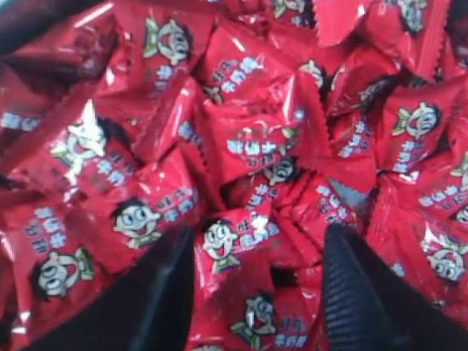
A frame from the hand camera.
Horizontally, the red candy at (415, 114) is offset from the gripper to the right.
The camera sees the red candy at (415, 114) at a depth of 0.16 meters.
From the wrist cam's viewpoint, getting the tool on the red candy at (415, 114) means going up.
